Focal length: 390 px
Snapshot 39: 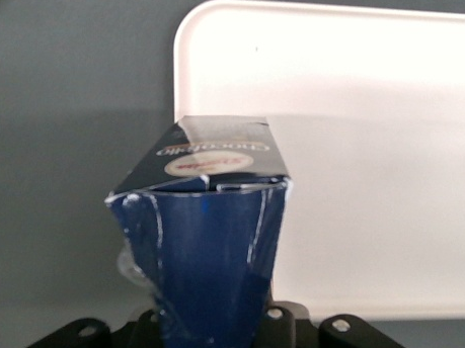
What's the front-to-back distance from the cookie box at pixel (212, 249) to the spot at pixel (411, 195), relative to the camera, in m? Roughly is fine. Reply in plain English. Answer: Estimated 0.21 meters.
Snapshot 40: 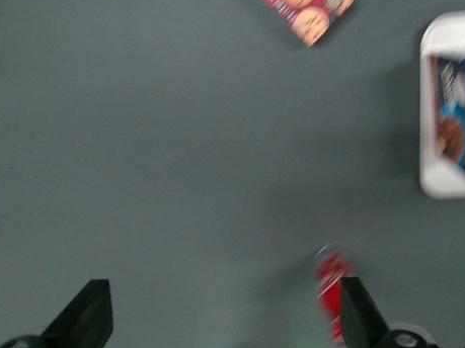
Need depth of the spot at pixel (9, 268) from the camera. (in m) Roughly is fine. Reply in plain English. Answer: Roughly 0.71 meters from the viewpoint.
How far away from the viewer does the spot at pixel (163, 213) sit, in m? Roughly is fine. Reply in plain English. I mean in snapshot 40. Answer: About 0.65 meters from the camera.
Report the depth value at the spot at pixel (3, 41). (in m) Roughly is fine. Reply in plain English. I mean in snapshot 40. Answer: It's roughly 0.59 meters from the lens.
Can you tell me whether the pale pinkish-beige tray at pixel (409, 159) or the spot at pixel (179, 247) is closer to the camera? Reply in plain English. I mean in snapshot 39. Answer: The spot at pixel (179, 247) sits closer.
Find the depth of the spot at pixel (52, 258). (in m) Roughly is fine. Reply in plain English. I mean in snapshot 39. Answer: 0.30 meters from the camera.
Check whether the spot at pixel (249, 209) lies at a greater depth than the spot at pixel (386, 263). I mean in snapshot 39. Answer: No
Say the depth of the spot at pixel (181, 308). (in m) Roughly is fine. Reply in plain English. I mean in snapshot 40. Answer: Estimated at 0.69 meters.
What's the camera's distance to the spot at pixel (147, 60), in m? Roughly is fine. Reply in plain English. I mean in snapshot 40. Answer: It's about 0.57 meters away.
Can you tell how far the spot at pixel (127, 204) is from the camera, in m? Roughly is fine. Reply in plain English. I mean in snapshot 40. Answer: That's 0.65 meters.
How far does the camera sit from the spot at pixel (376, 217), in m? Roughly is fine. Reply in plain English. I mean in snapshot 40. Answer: It's about 0.61 meters away.
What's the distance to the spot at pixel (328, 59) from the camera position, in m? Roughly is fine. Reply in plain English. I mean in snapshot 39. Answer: Roughly 0.26 meters from the viewpoint.
